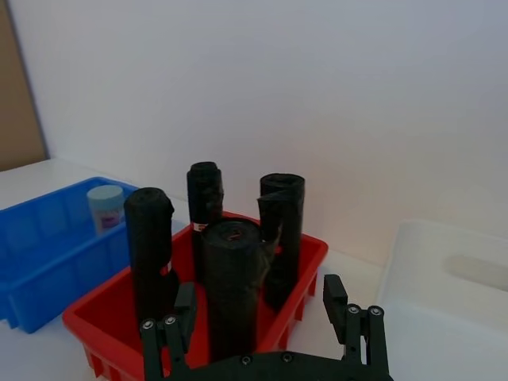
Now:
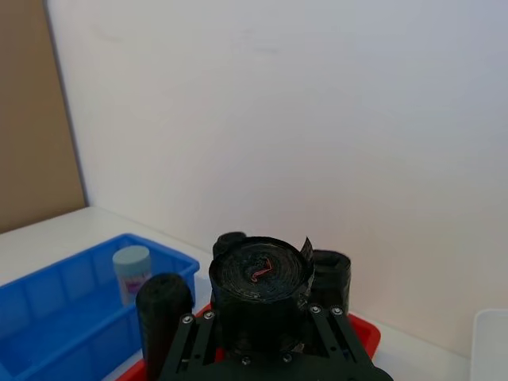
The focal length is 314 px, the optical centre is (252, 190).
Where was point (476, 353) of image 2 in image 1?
[397, 253]
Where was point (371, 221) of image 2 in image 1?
[323, 160]
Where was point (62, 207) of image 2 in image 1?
[20, 158]
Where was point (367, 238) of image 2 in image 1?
[320, 175]
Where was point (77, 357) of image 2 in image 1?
[62, 273]
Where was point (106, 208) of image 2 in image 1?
[69, 160]
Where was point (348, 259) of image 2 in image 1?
[303, 179]
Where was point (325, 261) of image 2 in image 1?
[284, 180]
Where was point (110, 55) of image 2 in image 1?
out of view
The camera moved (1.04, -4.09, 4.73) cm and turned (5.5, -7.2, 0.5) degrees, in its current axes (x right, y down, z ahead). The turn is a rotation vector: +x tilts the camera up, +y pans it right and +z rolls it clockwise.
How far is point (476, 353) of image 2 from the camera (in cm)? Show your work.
Match in image 1: (397, 253)
Lens distortion: small
Corrected for the turn = (397, 253) rotated by (-5.5, 7.2, -0.5) degrees = (453, 289)
Disparity in y = 289 − 353 = -64 px
Pixels from centre = 289 − 190 = 99 px
Depth = (focal length × move down − pixels from centre × move ahead) / disparity = (314 × (-4.09) − 99 × 4.73) / (-64) = (-1284.26 − 468.27) / (-64) = -1752.53 / (-64) = 27.4 cm
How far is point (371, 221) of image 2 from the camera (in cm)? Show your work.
Match in image 1: (323, 160)
Lens distortion: small
Corrected for the turn = (323, 160) rotated by (-5.5, 7.2, -0.5) degrees = (365, 189)
Disparity in y = 189 − 221 = -32 px
Pixels from centre = 189 − 190 = -1 px
Depth = (focal length × move down − pixels from centre × move ahead) / disparity = (314 × (-4.09) − (-1) × 4.73) / (-32) = (-1284.26 − (-4.73)) / (-32) = -1279.53 / (-32) = 40.0 cm
